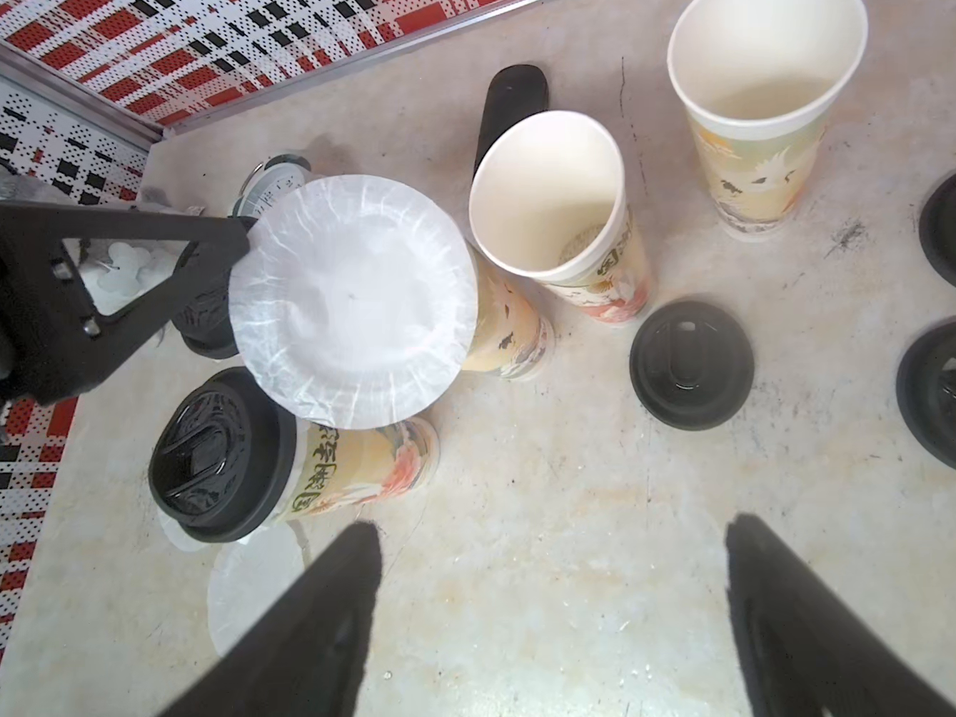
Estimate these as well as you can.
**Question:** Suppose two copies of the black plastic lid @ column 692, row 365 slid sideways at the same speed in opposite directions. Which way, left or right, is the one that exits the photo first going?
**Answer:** right

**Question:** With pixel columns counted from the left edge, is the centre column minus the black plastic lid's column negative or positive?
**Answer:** negative

